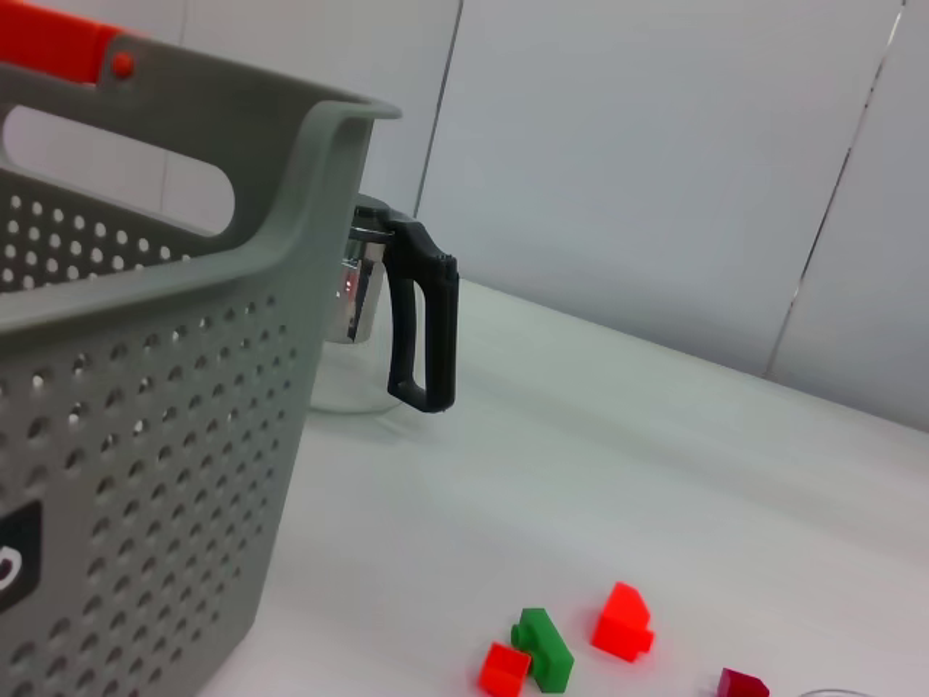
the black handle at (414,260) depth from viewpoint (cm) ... 48.7
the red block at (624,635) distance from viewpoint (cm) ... 36.5
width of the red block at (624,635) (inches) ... 0.9
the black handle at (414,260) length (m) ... 0.106
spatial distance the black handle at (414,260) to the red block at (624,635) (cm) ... 22.6
